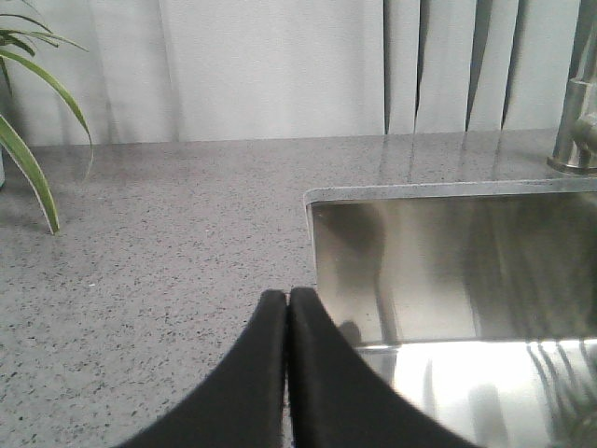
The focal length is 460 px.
<question>Which has the lower depth value, pixel (108, 264) or pixel (224, 134)?</question>
<answer>pixel (108, 264)</answer>
<question>Pixel (103, 302) nearer to the lens than pixel (318, 361)? Write 1 for yes and 0 for no.</question>
<answer>0</answer>
<question>Pixel (569, 33): more than 20 cm from the lens or not? Write 1 for yes and 0 for no.</question>
<answer>1</answer>
<question>What depth would a depth sensor at the camera report for pixel (522, 46)?</question>
<answer>57.7 cm</answer>
<question>depth from camera for pixel (73, 413)</question>
<answer>22.8 cm</answer>
<question>Length of the straight line joining pixel (224, 134) and pixel (103, 302)?</question>
<answer>35.6 cm</answer>
